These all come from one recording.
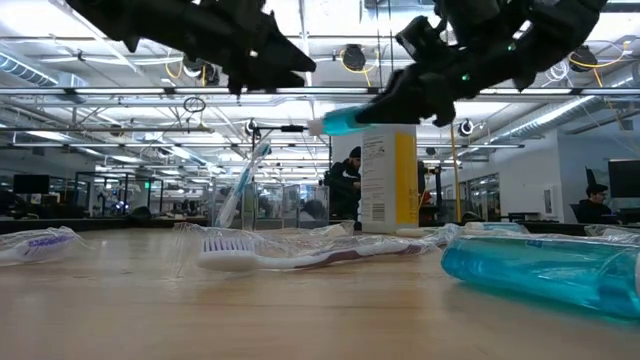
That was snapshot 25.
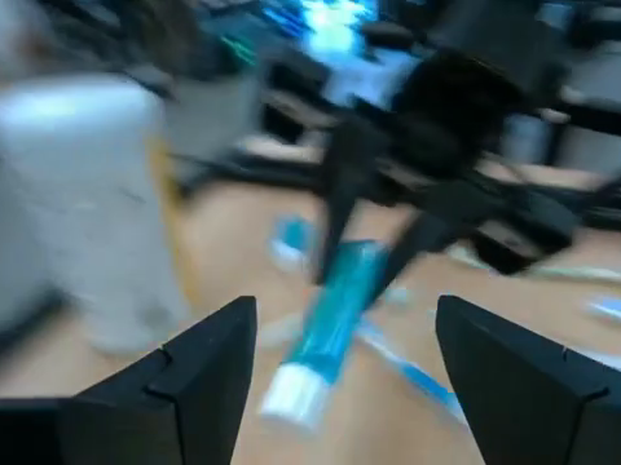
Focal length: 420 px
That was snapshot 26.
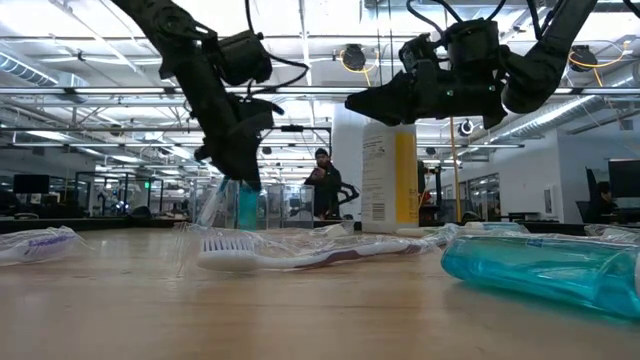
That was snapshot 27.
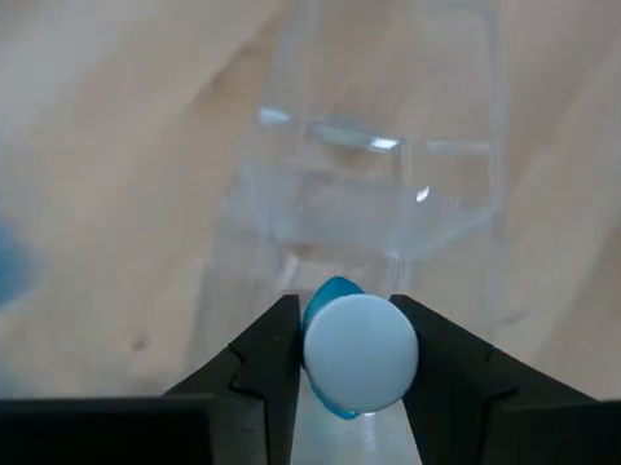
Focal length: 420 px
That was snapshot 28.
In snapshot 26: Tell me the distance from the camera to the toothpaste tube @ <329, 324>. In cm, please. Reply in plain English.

The scene depth at the toothpaste tube @ <329, 324> is 16.1 cm.

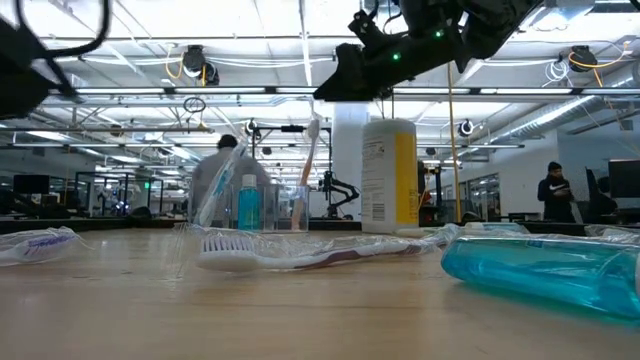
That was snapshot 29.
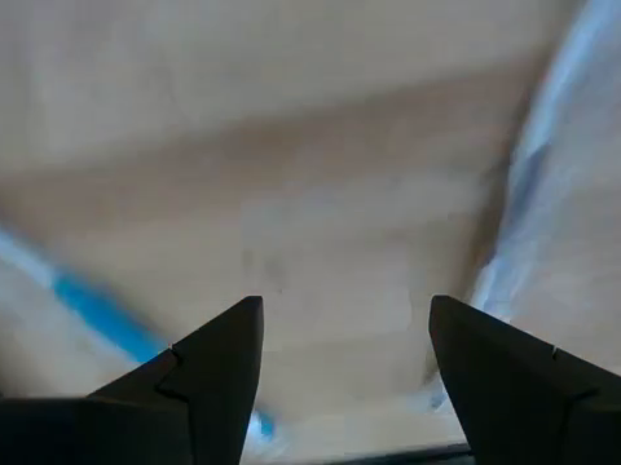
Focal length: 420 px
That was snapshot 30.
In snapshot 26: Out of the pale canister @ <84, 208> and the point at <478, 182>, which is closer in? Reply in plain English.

In the comparison between the pale canister @ <84, 208> and the point at <478, 182>, the closer to the camera is the point at <478, 182>.

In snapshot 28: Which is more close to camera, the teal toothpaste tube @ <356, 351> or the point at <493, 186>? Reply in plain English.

Out of the teal toothpaste tube @ <356, 351> and the point at <493, 186>, closest to the camera is the teal toothpaste tube @ <356, 351>.

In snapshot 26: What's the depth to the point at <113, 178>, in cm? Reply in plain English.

The depth of the point at <113, 178> is 28.1 cm.

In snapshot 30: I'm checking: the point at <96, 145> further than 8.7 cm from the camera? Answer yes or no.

yes

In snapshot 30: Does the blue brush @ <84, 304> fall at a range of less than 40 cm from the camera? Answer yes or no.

yes

